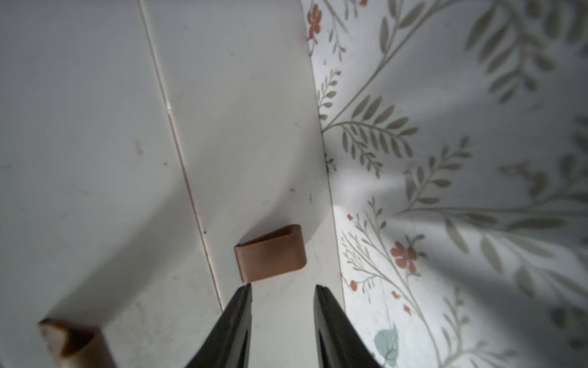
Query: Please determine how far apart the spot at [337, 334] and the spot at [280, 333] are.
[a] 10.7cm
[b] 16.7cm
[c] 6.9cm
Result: c
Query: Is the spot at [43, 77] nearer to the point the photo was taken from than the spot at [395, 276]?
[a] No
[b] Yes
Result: b
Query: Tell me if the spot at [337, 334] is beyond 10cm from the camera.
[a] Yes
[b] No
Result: b
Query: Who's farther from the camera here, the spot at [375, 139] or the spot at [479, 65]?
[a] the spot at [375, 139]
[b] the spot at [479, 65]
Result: a
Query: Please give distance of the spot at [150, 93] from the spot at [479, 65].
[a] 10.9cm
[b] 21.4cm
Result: a
